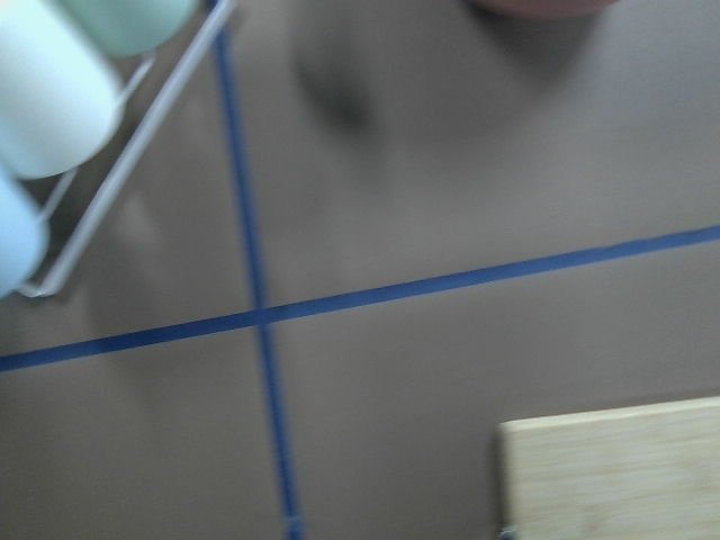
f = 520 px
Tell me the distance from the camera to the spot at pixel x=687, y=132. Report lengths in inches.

~14.1 inches

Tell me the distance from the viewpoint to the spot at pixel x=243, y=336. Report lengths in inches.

~13.5 inches

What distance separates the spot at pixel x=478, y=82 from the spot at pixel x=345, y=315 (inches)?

~7.1 inches

